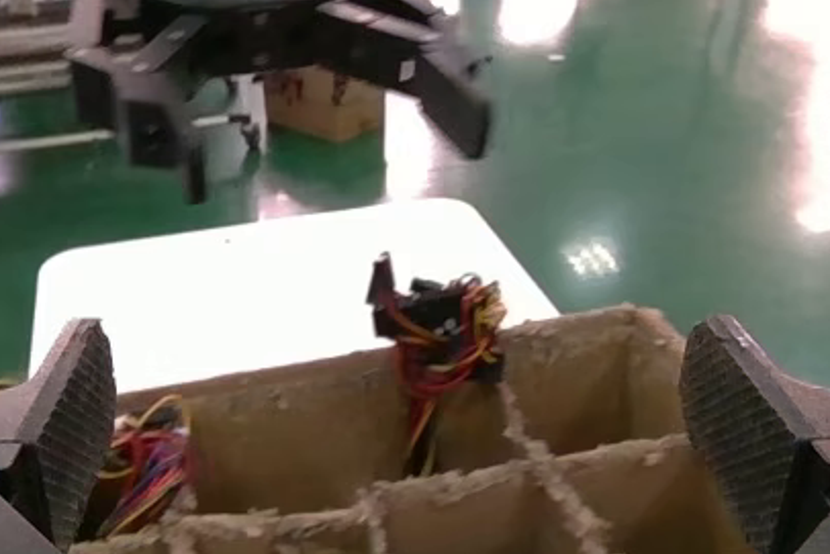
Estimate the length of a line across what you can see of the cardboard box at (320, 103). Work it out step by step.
Physical span ≈ 48.9 cm
Endpoints: (264, 87), (384, 122)
Span in the image = √((384 - 264)² + (122 - 87)²) = 125 px
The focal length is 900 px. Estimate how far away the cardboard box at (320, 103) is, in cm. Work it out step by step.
Distance = focal length × physical span / span in the image = 900 × 48.9 / 125 = 352.1 cm
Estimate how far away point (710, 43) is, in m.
3.973
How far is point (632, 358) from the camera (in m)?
0.530
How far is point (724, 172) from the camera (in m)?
2.908
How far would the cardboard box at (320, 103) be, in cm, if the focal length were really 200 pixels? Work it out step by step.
Distance = focal length × physical span / span in the image = 200 × 48.9 / 125 = 78.2 cm
